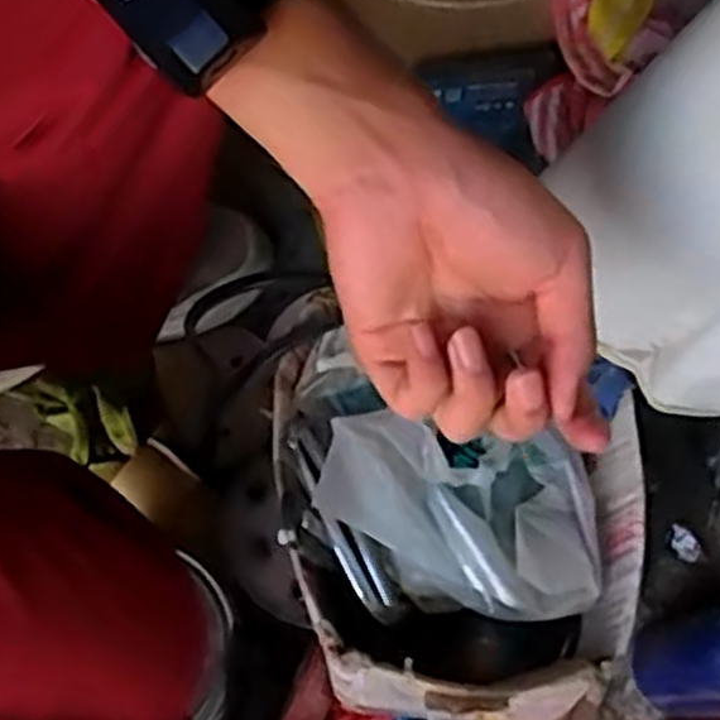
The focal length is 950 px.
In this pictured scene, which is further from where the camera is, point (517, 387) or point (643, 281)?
point (643, 281)

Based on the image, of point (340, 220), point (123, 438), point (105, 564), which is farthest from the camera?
point (123, 438)

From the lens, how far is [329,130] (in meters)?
0.307

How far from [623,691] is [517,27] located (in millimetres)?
477

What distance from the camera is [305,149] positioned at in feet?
1.020

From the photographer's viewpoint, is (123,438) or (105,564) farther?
(123,438)

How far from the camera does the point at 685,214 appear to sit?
0.422m

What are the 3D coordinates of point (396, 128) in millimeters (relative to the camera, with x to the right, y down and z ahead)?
(12, -77, 308)

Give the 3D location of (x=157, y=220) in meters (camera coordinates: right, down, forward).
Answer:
(-0.158, -0.110, 0.723)

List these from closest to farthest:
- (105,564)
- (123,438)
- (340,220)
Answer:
(340,220), (105,564), (123,438)

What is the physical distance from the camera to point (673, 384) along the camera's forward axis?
20.28 inches

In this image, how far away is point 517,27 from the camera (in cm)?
73.3

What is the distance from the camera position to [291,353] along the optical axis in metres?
0.574

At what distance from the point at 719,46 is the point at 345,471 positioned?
10.45 inches

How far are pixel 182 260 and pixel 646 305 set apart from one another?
386 millimetres

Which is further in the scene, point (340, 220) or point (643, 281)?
point (643, 281)

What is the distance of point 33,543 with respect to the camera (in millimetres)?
423

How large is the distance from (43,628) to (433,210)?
24.0 cm

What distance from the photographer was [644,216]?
441mm

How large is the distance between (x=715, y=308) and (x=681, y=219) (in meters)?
0.054

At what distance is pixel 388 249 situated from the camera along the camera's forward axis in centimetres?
32.1

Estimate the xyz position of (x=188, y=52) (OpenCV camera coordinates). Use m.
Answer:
(-0.050, -0.089, 0.263)
